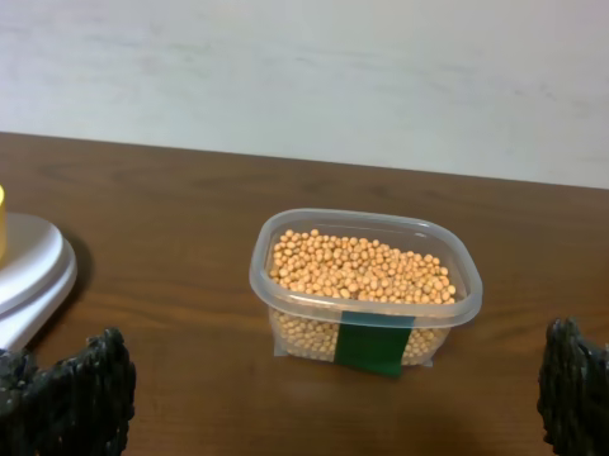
Is the distance from the camera to pixel (179, 202) smaller than the distance from the camera to pixel (350, 166)? Reply YES or NO.

YES

Is the distance from the camera to pixel (306, 411) smaller than the distance from the camera to pixel (273, 101)? Reply YES or NO.

YES

Is the distance from the camera to pixel (253, 28) smaller than the distance from the camera to pixel (510, 422)? Reply YES or NO.

NO

I want to know how far pixel (362, 355) is from the camera. Answer in millimetres. No need to be exact. Say it as you would aloud.

two hundred eighty-three millimetres

